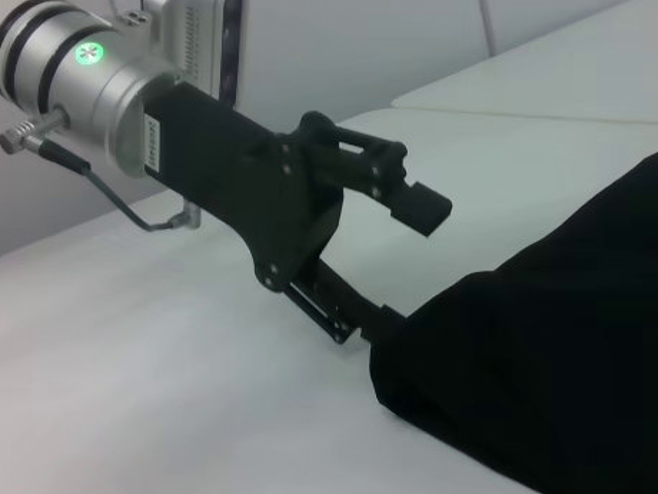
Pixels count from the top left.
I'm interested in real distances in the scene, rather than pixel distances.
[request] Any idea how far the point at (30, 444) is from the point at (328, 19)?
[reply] 626 mm.
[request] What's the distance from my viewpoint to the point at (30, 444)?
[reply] 439 mm.
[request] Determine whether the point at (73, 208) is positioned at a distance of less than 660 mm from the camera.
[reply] No.
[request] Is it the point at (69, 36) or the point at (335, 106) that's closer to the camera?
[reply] The point at (69, 36).
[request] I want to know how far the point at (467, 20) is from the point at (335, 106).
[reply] 195 mm.
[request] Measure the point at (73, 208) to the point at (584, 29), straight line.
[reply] 620 mm.
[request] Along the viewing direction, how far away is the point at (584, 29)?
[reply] 1025 mm.
